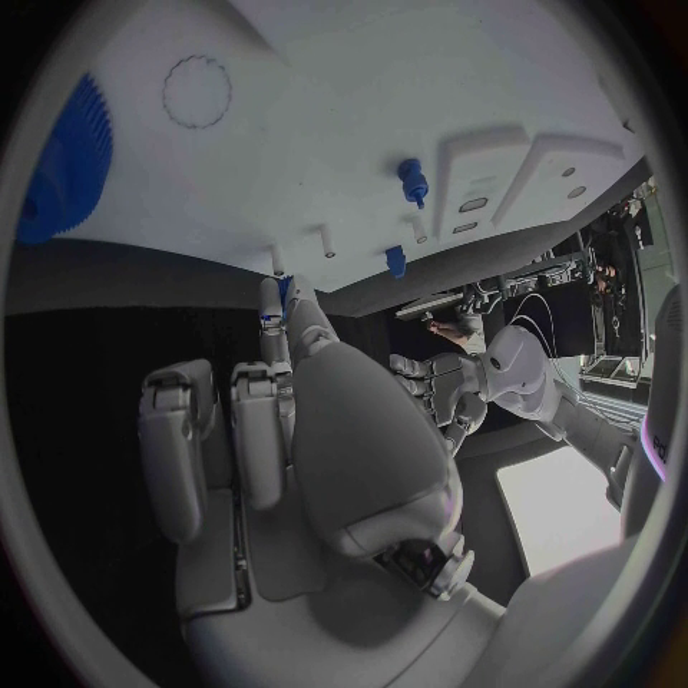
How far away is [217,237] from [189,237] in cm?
1.7

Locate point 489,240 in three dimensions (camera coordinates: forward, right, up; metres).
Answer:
(0.199, 0.205, 0.113)

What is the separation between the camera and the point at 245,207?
0.274ft

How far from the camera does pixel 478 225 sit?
140mm

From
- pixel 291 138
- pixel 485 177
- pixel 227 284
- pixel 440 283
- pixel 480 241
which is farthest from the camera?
pixel 440 283

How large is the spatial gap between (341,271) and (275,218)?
11.9 centimetres

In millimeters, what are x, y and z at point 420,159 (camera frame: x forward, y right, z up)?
(77, 43, 77)

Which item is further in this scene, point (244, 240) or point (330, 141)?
point (244, 240)

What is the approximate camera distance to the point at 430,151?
0.235ft

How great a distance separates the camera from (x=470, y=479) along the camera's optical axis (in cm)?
208.7

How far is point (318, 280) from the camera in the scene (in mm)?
221

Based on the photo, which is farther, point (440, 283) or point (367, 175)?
point (440, 283)

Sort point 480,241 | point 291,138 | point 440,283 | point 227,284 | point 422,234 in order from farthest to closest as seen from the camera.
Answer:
point 440,283 > point 480,241 > point 227,284 > point 422,234 > point 291,138

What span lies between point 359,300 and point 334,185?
32.5 centimetres

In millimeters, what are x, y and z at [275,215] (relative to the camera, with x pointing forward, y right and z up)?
(98, -36, 59)

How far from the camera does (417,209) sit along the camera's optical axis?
0.123 m

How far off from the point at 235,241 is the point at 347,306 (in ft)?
1.121

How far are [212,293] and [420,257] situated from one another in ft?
0.790

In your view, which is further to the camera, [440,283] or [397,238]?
[440,283]

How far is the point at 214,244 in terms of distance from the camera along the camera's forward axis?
100 millimetres

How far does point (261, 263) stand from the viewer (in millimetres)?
144

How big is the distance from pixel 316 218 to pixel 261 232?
0.116 ft

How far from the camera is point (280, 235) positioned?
0.118 metres
